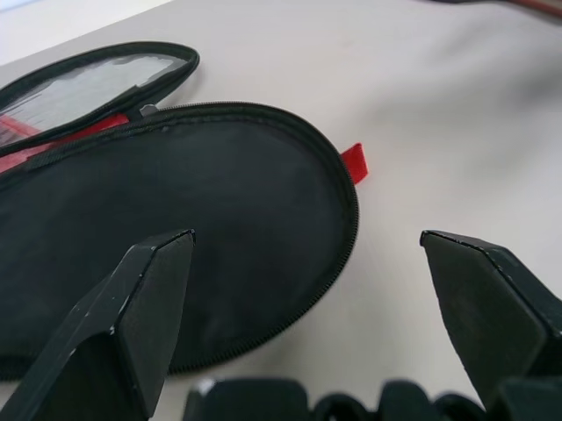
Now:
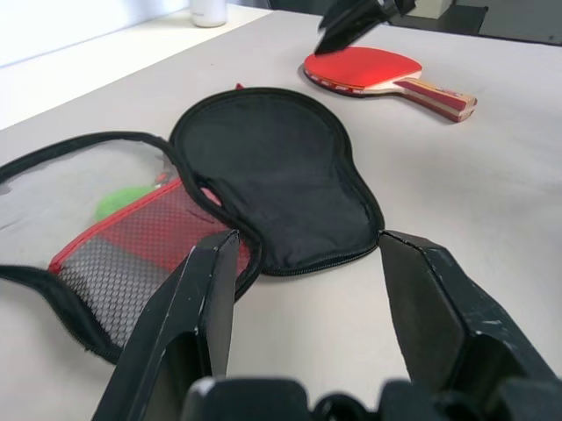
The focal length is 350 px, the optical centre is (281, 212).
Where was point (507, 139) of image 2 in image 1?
out of view
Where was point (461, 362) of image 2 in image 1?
on the gripper
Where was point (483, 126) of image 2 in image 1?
out of view
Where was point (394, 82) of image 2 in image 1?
out of view
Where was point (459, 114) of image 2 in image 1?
out of view
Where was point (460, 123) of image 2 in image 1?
out of view
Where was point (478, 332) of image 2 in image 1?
on the gripper
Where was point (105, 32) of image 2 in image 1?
out of view
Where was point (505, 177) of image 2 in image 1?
out of view
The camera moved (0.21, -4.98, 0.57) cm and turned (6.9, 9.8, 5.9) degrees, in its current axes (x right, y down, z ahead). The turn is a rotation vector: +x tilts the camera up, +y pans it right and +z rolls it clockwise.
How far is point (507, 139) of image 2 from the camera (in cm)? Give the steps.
Match in image 1: out of view, so can't triangulate
Depth by eye ≈ 37.6 cm
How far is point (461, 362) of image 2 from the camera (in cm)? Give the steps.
Match in image 1: it moves with the camera, so can't triangulate
Depth by eye ≈ 6.3 cm
